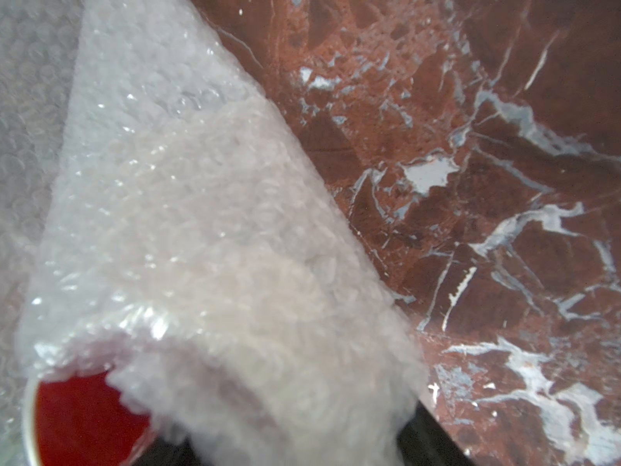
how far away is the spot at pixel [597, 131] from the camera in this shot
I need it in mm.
Estimated at 108 mm.

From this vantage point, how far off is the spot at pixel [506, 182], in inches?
4.5 in or so.

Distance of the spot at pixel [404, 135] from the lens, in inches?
Approximately 4.7 in.

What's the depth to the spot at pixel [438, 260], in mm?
I'd estimate 125 mm.

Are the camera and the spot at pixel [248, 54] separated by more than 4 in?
Yes.

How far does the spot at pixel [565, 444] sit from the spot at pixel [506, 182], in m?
It comes to 0.118 m.

